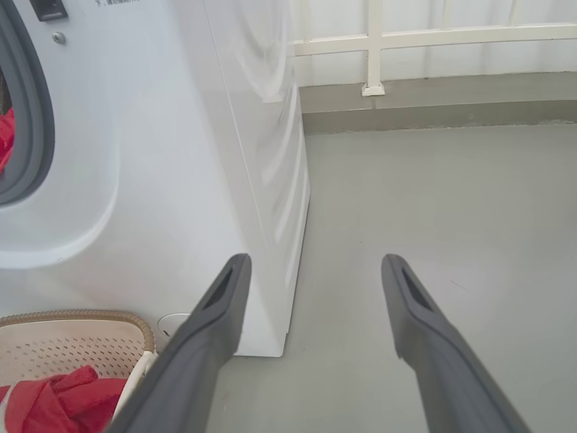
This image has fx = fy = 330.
Q: What is the distance between point (x=413, y=321) and point (x=380, y=230), measured point to point?
A) 639 millimetres B) 902 millimetres
A: A) 639 millimetres
Q: Say the depth of point (x=366, y=127).
A) 617 millimetres B) 360 millimetres C) 1058 millimetres
A: C) 1058 millimetres
Q: In this picture, how far from the camera is point (x=380, y=230)?
A) 1315 millimetres B) 4685 millimetres C) 697 millimetres D) 2482 millimetres
A: C) 697 millimetres
Q: camera-to-point (x=178, y=309) minus camera-to-point (x=413, y=321)?
A) 338 millimetres B) 675 millimetres C) 170 millimetres
A: A) 338 millimetres
